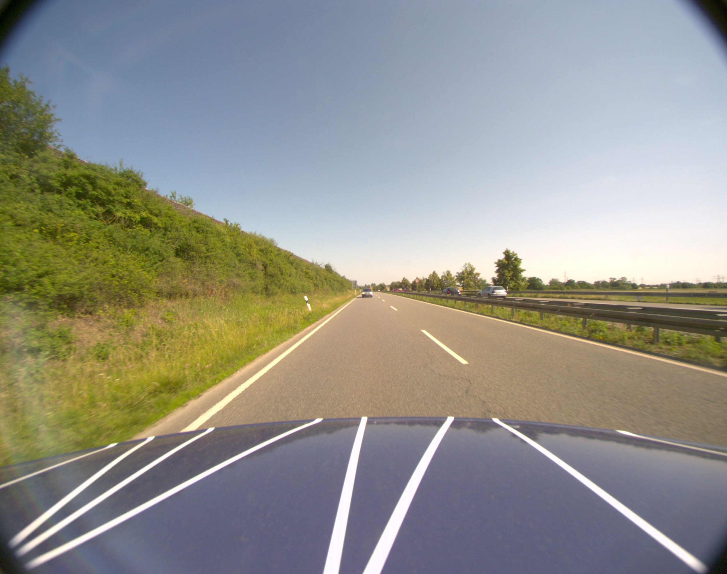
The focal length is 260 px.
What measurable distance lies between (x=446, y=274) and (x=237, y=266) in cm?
6424

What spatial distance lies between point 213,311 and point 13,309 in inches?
227

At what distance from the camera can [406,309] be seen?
60.9 feet

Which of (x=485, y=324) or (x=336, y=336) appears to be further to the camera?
(x=485, y=324)

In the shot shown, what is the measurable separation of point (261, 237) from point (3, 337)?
73.6ft

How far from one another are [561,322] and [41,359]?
48.7 ft

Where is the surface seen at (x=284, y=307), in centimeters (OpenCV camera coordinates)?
(-560, 122, 1779)

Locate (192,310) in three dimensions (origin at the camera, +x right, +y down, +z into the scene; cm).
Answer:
(-659, 80, 974)

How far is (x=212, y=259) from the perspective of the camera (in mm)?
12363

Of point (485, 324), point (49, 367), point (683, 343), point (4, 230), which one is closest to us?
point (49, 367)

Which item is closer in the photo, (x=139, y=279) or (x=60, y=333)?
(x=60, y=333)

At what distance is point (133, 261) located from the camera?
834cm

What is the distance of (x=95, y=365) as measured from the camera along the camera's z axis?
16.9ft

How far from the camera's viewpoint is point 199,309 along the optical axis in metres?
10.2

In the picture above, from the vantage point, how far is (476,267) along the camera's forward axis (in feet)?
179

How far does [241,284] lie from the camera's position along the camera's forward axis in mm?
14038

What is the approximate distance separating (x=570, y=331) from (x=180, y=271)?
1437 cm

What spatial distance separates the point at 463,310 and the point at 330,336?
10661 millimetres

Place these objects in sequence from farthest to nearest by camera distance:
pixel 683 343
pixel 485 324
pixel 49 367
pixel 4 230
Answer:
pixel 485 324, pixel 683 343, pixel 4 230, pixel 49 367

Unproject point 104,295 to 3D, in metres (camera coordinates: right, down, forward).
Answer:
(-6.79, 0.15, 6.65)

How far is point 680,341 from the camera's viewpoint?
20.3 feet

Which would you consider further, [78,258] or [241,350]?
[78,258]

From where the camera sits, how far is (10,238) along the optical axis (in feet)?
18.8
